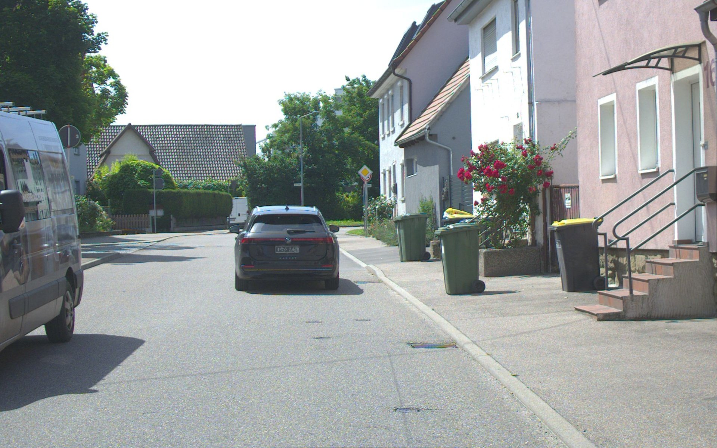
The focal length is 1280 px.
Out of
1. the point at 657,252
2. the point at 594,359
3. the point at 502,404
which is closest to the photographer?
the point at 502,404

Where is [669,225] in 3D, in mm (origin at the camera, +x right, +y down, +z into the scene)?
(4006, 79, 16348)

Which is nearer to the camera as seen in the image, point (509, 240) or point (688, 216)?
point (688, 216)

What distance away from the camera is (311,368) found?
11.8 metres

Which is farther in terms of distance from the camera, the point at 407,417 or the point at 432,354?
the point at 432,354

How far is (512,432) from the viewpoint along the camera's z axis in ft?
28.4

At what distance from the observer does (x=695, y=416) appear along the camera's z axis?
347 inches

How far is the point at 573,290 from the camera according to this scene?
61.6 feet

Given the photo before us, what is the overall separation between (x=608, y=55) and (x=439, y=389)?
9918mm

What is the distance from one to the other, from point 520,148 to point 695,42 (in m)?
10.6

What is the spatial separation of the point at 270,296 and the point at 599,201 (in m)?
5.41

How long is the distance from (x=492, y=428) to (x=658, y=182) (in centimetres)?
880

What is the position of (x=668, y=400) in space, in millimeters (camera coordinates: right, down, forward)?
(2309, 1331, 9460)

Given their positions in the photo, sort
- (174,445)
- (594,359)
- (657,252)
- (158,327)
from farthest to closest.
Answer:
(657,252) → (158,327) → (594,359) → (174,445)

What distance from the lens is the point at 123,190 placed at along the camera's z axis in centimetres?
7238

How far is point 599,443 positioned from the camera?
8.05 m

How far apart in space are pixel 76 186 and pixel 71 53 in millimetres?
25549

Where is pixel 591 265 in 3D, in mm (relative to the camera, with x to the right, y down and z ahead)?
(3373, 654, 18363)

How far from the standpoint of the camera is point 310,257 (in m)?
20.9

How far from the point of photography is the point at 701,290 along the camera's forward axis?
47.7ft

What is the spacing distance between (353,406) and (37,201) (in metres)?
3.55

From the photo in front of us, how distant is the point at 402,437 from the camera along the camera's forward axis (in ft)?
27.6

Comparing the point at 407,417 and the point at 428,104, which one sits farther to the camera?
the point at 428,104
